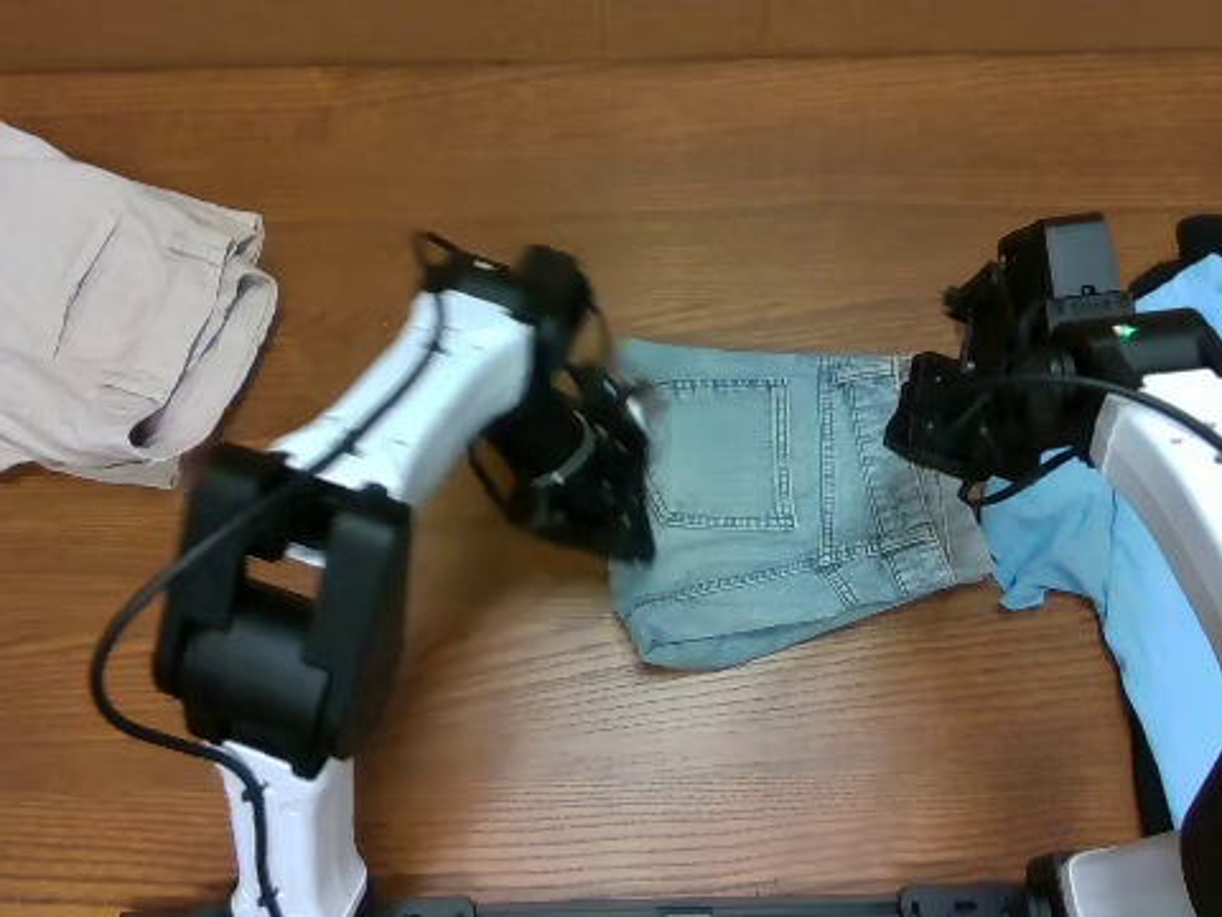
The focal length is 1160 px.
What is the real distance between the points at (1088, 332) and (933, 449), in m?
0.17
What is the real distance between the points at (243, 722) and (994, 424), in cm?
45.5
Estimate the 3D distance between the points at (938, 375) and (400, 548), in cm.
39.6
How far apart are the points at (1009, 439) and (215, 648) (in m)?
0.46
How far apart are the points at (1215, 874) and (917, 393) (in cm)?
34.1
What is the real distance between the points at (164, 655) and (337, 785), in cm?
14.1
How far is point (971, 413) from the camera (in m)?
0.72
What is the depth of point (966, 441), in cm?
73.0
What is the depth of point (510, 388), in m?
0.64
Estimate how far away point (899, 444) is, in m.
0.74
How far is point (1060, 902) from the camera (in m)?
0.69
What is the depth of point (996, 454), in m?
0.72
